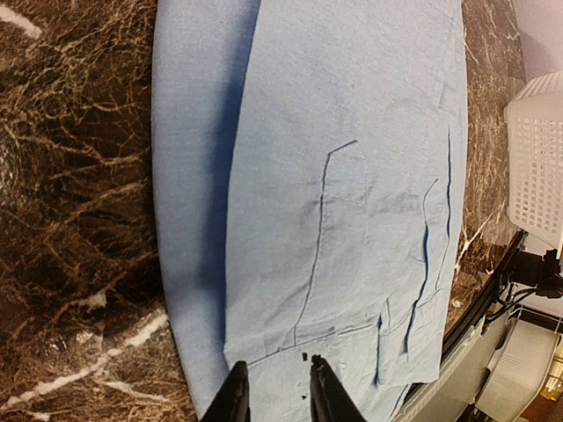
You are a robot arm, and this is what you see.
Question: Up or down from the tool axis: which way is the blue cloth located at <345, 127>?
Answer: Go up.

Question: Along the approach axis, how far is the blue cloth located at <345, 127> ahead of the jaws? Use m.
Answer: Approximately 0.086 metres.

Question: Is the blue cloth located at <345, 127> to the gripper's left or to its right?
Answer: Looks like right.

